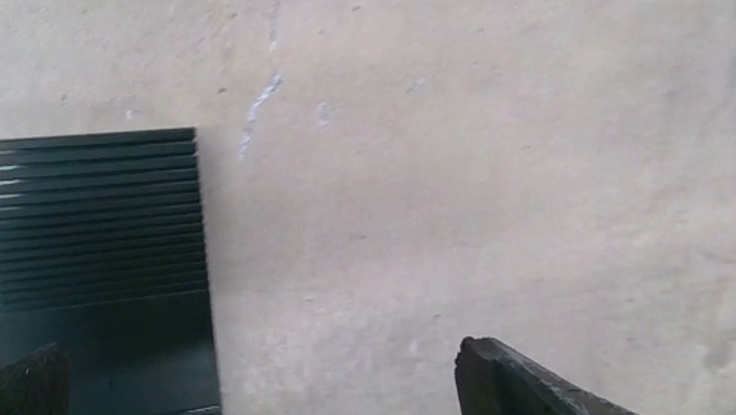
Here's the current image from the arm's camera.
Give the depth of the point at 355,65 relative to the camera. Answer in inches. About 9.2 in.
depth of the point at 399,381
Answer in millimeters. About 250 mm.
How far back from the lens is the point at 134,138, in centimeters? About 18.3 cm.
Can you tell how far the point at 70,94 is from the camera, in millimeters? About 201 mm.
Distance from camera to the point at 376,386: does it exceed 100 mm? Yes.
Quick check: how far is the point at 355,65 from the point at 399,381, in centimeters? About 12.2 cm.
